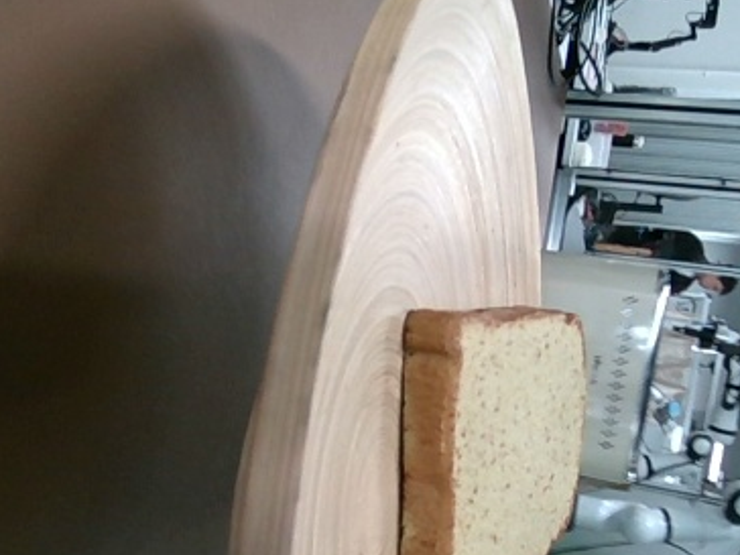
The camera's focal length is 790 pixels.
Looking at this photo, what's the depth of the point at [224, 155]? Use mm.
Answer:
234
Quick one: depth of the point at [456, 41]? Use mm.
Answer:
221
Quick one: depth of the point at [74, 208]? Use mm.
Answer:
168
Depth to the point at [47, 299], please. Use mm.
Answer:
162
Check whether the distance from the camera to the point at [23, 269] exceeds 100 millimetres.
Answer:
yep
Determine whether the point at [444, 332] or the point at [19, 23] is closer to the camera.
Answer:
point at [19, 23]
What is the true 3D distance from the point at [74, 208] to the point at [224, 155]? Use mm.
Answer:
72
Estimate, in the real 3D scene, the distance from the point at [23, 269] to the point at [47, 299]. Use mm.
Answer:
10
